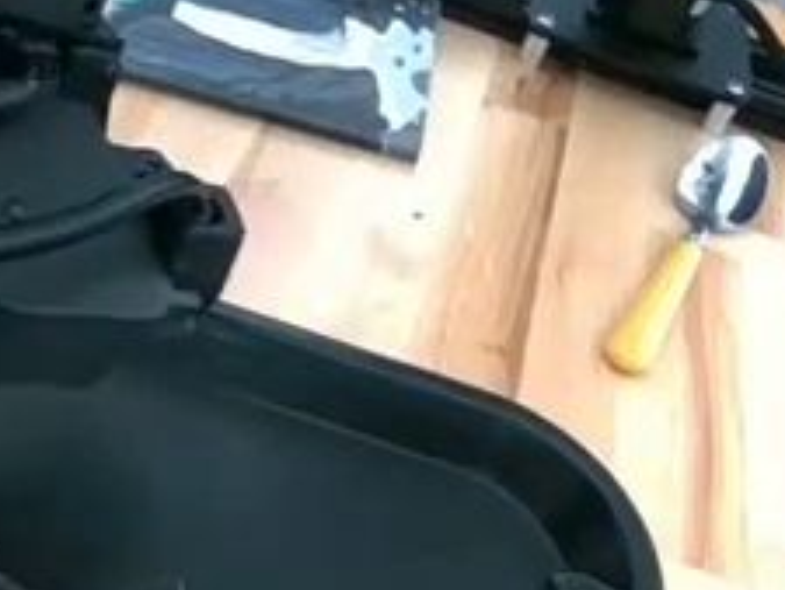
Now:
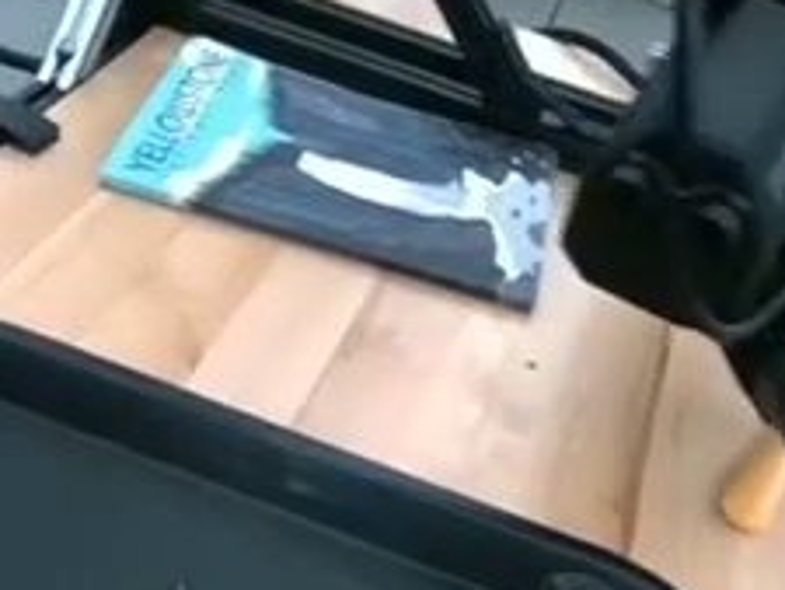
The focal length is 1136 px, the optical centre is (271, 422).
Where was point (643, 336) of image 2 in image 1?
[528, 183]
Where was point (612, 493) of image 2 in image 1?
[498, 340]
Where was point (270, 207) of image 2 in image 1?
[146, 59]
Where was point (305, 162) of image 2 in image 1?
[181, 11]
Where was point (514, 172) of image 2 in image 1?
[397, 20]
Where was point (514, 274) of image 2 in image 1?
[398, 123]
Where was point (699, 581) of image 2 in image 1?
[586, 421]
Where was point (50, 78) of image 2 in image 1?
out of view
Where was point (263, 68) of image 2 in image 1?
out of view
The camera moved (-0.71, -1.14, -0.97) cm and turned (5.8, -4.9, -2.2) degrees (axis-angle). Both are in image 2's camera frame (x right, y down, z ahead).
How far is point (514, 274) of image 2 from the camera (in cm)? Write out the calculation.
Match in image 1: (398, 123)
Lens distortion: small
With the camera's turn undone = (398, 123) rotated by (-5.8, 4.9, 2.2) degrees = (503, 247)
Parallax in y = 247 - 274 = -27 px
Pixels from centre = 247 - 422 = -175 px
Depth = (focal length × move down - pixels from centre × move ahead) / parallax = (1136 × (-1.14) - (-175) × (-0.97)) / (-27) = (-1295.04 - 169.75) / (-27) = -1464.79 / (-27) = 54.3 cm
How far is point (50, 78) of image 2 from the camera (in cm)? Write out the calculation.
Match in image 1: out of view, so can't triangulate
Depth by eye ≈ 60.2 cm
